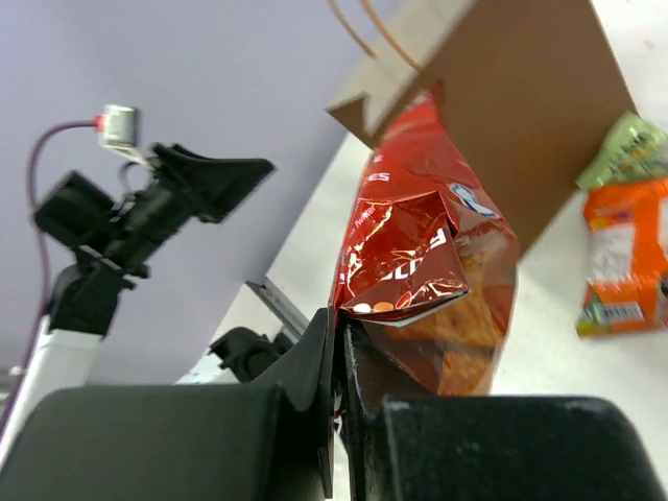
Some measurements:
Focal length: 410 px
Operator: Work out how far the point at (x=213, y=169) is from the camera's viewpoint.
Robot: Around 42.4 centimeters.
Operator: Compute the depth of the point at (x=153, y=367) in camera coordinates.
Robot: That's 84.4 centimeters.
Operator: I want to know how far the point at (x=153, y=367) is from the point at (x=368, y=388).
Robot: About 88.8 centimeters apart.
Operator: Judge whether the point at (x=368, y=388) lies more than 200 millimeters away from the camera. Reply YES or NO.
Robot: NO
